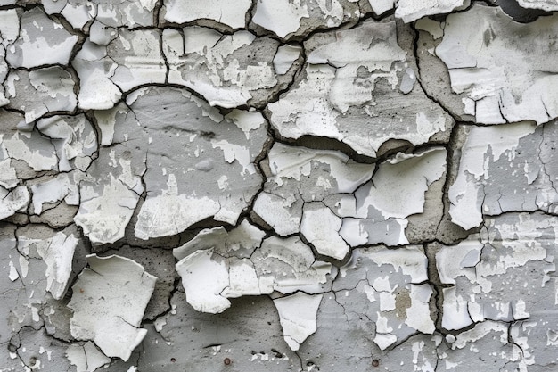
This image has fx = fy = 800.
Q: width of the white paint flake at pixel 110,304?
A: Edge to edge, the white paint flake at pixel 110,304 spans 6.0 centimeters.
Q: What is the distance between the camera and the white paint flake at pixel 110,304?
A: The distance from the camera to the white paint flake at pixel 110,304 comes out to 47.7 centimeters.
